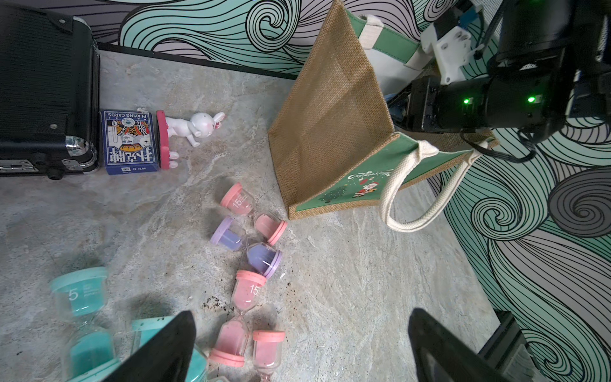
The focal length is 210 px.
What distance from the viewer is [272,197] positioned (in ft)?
1.29

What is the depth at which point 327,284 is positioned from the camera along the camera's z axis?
0.37 meters

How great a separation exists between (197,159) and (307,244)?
23.3cm

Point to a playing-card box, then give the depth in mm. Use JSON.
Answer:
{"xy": [129, 142], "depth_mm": 302}

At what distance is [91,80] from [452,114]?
480 millimetres

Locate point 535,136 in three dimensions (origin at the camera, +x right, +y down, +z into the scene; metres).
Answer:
(0.249, -0.059, 0.227)

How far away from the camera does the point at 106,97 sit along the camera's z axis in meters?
0.33

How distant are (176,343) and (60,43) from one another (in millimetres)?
399

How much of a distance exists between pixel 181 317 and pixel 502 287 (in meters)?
0.81

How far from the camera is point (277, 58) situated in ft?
1.74

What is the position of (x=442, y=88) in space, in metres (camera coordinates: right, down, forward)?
(0.189, -0.134, 0.286)

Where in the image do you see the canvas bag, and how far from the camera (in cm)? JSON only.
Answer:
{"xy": [330, 132], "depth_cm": 28.1}

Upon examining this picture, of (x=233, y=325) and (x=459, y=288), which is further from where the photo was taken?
(x=459, y=288)

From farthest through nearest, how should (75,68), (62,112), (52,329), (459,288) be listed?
(459,288), (75,68), (62,112), (52,329)

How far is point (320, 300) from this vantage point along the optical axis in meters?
0.36

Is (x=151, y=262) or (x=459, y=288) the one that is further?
(x=459, y=288)

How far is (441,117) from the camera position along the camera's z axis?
287 millimetres

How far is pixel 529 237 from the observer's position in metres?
0.54

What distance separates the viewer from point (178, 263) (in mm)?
290
